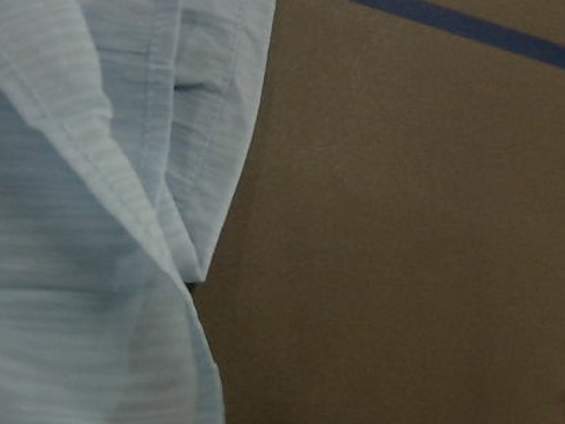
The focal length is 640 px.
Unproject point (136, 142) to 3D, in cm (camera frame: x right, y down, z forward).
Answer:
(-4.7, -2.2, 20.4)

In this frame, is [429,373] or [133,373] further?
[429,373]

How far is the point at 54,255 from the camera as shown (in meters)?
0.187

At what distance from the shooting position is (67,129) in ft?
0.638

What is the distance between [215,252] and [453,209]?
0.282 feet

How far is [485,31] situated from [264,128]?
0.100 meters

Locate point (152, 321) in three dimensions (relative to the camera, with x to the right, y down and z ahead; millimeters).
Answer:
(-39, 33, 189)

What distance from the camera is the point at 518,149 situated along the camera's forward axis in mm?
244

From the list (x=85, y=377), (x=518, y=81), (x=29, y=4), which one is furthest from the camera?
(x=518, y=81)

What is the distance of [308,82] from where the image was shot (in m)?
0.230

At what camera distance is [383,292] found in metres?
0.214

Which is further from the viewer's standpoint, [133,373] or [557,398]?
[557,398]

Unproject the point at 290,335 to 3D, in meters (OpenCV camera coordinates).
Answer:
(0.003, 0.039, 0.202)

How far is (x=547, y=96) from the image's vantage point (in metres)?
0.254

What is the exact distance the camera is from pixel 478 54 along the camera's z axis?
0.825 ft

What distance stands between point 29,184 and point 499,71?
176 millimetres

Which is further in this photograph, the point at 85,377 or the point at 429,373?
the point at 429,373

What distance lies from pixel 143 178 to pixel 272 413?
8.3 cm

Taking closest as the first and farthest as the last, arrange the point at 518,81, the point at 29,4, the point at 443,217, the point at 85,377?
1. the point at 85,377
2. the point at 29,4
3. the point at 443,217
4. the point at 518,81

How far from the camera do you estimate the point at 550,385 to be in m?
0.219

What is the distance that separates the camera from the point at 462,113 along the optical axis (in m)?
0.242

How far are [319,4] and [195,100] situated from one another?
0.063m

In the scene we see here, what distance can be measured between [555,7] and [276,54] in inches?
4.76
